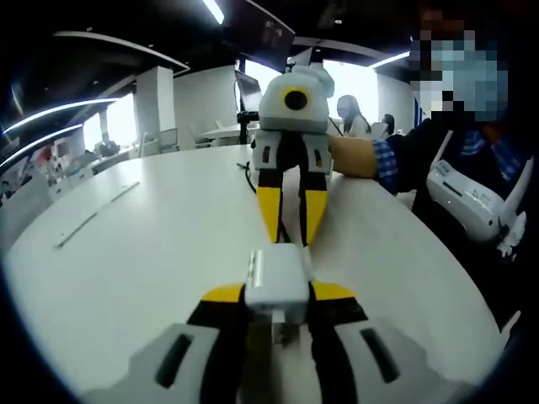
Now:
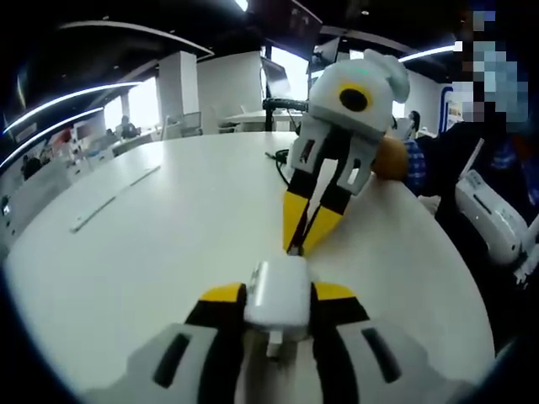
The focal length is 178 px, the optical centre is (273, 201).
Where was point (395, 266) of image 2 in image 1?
[376, 256]
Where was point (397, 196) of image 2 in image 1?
[371, 194]
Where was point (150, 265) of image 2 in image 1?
[136, 274]
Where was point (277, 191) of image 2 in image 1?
[255, 198]
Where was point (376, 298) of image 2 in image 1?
[361, 287]
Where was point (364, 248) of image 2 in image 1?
[344, 243]
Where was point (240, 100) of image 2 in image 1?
[215, 115]
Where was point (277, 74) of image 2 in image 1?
[251, 87]
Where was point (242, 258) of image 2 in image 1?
[226, 261]
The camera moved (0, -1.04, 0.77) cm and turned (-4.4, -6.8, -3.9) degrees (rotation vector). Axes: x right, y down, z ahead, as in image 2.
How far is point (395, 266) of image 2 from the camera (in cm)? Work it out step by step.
Same point in image 1: (376, 256)
Lens distortion: too large to triangulate
Depth ≈ 12.6 cm
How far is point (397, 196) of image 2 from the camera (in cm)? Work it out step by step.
Same point in image 1: (371, 194)
Lens distortion: too large to triangulate
Depth ≈ 23.5 cm
